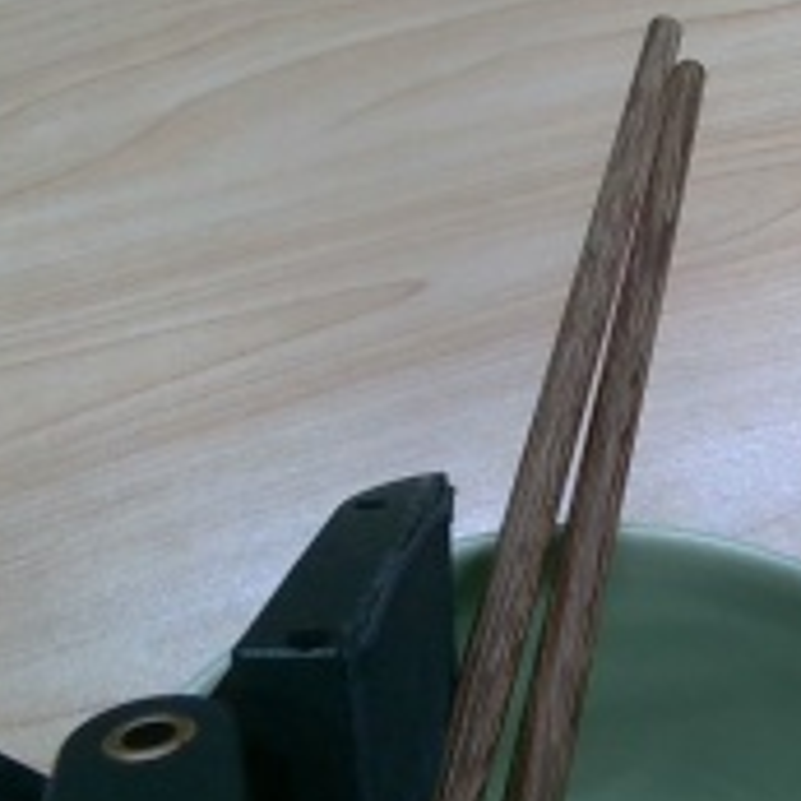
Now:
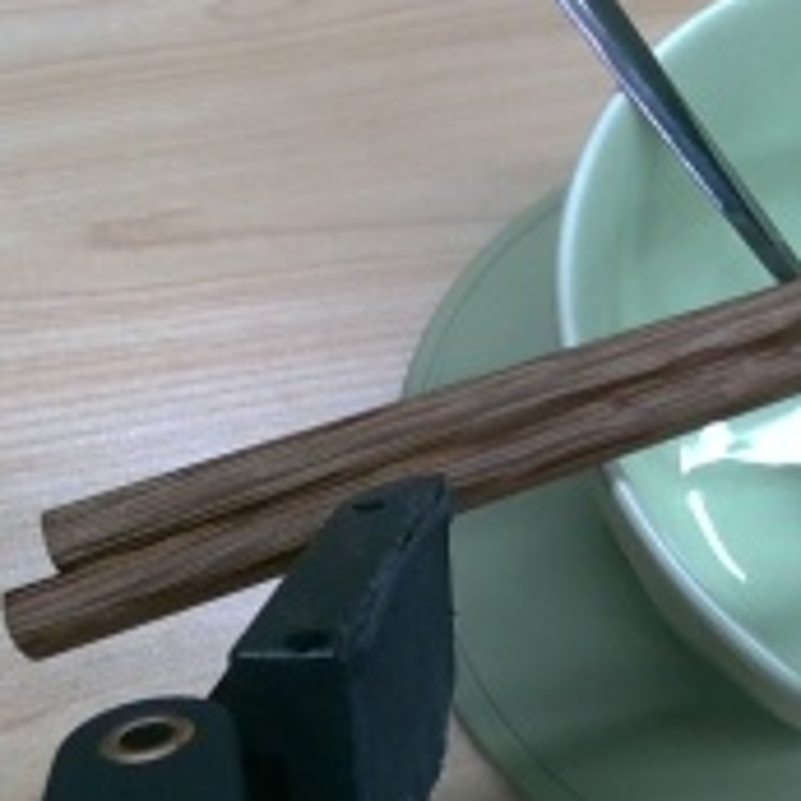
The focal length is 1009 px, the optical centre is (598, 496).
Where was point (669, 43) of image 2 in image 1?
hidden
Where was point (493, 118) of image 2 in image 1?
[176, 549]
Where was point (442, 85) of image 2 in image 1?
[118, 511]
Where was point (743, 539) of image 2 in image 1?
out of view
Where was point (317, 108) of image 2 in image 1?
out of view
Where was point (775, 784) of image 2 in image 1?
out of view
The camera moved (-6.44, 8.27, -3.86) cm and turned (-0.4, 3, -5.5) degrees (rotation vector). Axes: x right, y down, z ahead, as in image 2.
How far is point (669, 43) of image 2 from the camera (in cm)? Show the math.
In image 1: hidden, so can't triangulate
Depth ≈ 13.7 cm
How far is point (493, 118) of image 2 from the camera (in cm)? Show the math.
In image 1: (176, 549)
Lens distortion: small
Without the rotation = (176, 549) rotated by (0.4, -3, 5.5) degrees = (110, 499)
Disparity in x = 110 - 493 = -383 px
Pixels from centre = 110 - 598 = -488 px
Depth = (focal length × move right - pixels from centre × move ahead) / disparity = (1009 × (-6.44) - (-488) × (-3.86)) / (-383) = (-6497.96 - 1883.68) / (-383) = -8381.64 / (-383) = 21.9 cm
